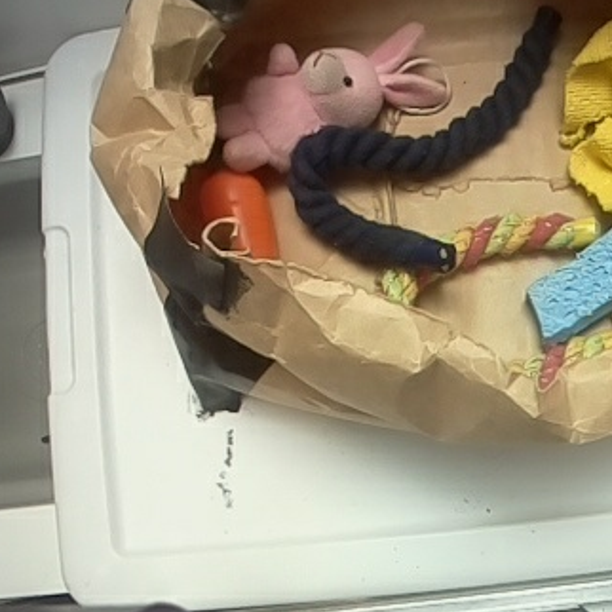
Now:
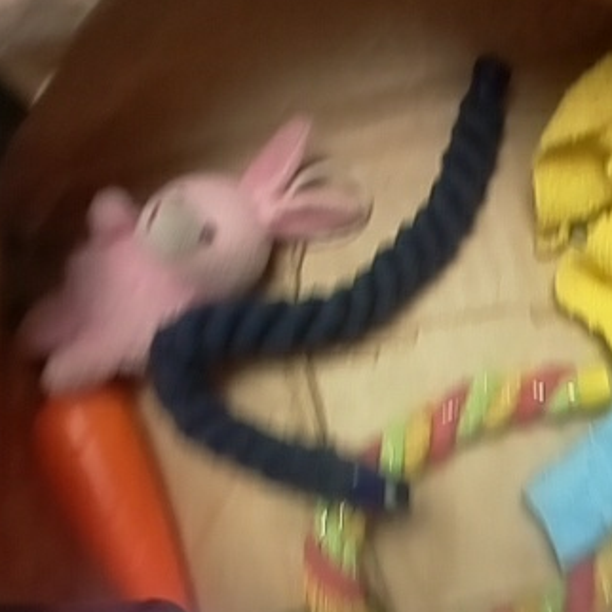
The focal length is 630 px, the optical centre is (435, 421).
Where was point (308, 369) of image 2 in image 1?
[390, 194]
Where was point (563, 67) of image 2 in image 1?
[598, 22]
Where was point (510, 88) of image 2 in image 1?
[558, 31]
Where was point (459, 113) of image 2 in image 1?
[521, 42]
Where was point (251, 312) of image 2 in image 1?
[366, 137]
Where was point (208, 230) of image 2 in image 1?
[347, 78]
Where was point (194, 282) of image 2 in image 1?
[332, 111]
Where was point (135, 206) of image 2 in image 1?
[294, 60]
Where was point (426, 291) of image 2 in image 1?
[480, 157]
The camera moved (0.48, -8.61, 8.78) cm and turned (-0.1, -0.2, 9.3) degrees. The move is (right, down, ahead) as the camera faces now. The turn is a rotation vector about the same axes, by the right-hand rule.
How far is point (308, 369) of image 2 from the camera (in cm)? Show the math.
Same point in image 1: (390, 194)
Lens distortion: small
With the camera's turn undone = (390, 194) rotated by (0.1, 0.2, -9.3) degrees = (356, 203)
Shift in y = 203 − 369 = -166 px
Pixels from centre = 203 − 421 = -218 px
Depth = (focal length × move down − pixels from centre × move ahead) / shift = (630 × (-8.61) − (-218) × 8.78) / (-166) = (-5424.3 − (-1914.04)) / (-166) = -3510.26 / (-166) = 21.1 cm
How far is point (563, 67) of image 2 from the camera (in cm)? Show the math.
Same point in image 1: (598, 22)
Lens distortion: too large to triangulate
Depth ≈ 20.6 cm
